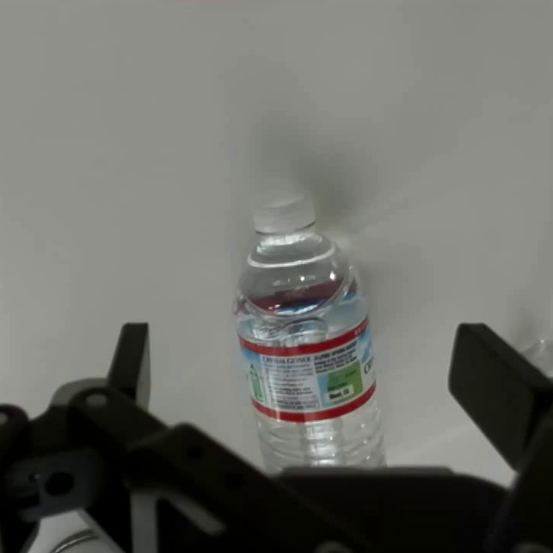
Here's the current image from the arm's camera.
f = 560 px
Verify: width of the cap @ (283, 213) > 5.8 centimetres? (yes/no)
No
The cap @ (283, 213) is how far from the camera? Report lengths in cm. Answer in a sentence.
Its depth is about 28.2 centimetres.
